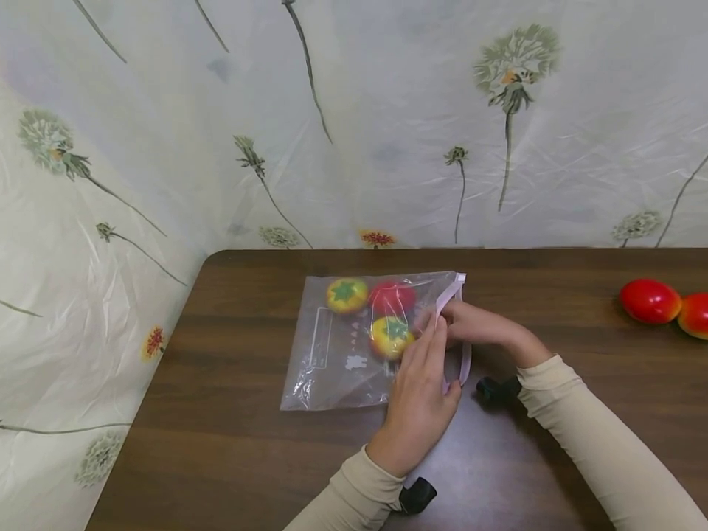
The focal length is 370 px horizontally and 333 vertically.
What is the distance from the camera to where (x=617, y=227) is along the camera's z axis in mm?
618

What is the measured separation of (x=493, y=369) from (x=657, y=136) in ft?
1.307

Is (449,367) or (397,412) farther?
(449,367)

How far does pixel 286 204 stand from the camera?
0.624 meters

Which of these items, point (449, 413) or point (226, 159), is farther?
point (226, 159)

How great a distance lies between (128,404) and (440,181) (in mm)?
608

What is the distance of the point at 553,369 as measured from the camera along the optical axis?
41.9cm

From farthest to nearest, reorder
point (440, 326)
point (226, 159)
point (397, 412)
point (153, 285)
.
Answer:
point (153, 285)
point (226, 159)
point (440, 326)
point (397, 412)

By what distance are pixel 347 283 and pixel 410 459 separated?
0.963 ft

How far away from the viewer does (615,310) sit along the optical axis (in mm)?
583

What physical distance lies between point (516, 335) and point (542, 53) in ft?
1.143

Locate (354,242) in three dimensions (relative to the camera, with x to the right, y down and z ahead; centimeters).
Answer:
(0.2, -4.9, 70.2)

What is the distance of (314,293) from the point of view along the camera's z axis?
0.632 meters

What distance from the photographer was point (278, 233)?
69.2 centimetres

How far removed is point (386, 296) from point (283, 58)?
36.9cm

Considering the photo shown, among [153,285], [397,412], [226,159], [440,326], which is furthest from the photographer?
[153,285]

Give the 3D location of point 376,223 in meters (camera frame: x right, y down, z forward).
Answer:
(0.039, -0.083, 0.644)

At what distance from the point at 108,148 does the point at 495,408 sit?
2.209 ft

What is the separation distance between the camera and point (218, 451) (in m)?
0.506

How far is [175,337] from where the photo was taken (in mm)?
642

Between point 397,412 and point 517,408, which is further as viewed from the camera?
point 517,408

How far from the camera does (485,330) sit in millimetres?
475

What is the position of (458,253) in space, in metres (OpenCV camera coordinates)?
(0.204, -0.025, 0.725)
